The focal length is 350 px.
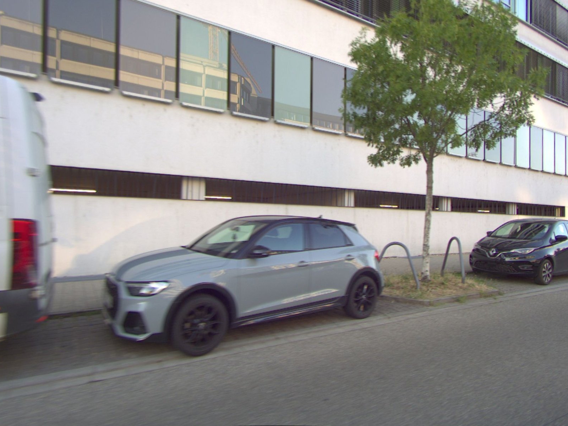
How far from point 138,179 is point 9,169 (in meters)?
8.16

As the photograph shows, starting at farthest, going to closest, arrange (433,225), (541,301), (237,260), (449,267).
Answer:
1. (433,225)
2. (449,267)
3. (541,301)
4. (237,260)

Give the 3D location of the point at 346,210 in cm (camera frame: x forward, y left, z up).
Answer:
(1183, -211, 7)

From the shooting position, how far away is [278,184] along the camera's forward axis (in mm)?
11786

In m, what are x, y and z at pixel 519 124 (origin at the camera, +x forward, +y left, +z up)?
(7.06, -4.70, 1.70)

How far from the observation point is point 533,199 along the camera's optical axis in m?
18.8

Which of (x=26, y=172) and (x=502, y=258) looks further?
(x=502, y=258)

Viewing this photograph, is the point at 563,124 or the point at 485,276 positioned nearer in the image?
the point at 485,276

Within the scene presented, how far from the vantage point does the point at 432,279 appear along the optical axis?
7336 millimetres

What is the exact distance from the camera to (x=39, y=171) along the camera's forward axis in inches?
126

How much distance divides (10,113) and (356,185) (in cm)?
1034

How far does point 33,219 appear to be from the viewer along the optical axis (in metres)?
3.08

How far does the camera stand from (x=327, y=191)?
1274cm

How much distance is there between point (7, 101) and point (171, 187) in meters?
10.7

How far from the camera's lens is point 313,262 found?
4625 mm

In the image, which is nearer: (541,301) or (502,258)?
(541,301)

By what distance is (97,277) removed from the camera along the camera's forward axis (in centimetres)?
734

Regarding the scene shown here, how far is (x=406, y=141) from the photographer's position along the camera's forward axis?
7.71 meters

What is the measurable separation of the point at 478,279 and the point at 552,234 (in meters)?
2.24

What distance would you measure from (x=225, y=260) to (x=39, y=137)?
234 cm

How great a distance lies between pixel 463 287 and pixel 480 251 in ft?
8.03

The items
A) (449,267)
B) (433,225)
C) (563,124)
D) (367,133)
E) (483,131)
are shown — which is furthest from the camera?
(563,124)

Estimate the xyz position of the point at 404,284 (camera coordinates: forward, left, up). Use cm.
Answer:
(693, -238, -135)
